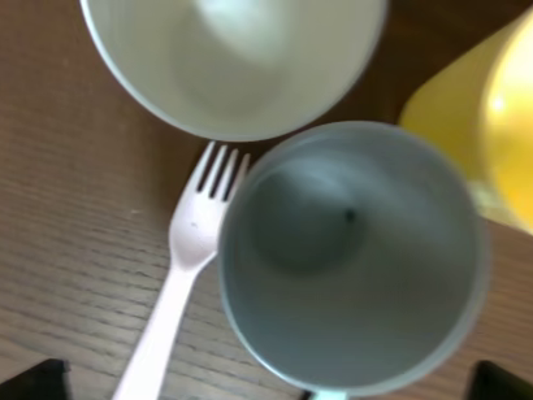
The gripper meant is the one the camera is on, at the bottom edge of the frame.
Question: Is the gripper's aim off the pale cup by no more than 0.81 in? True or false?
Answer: False

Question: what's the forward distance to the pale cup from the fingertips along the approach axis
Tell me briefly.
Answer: Approximately 4.1 in.

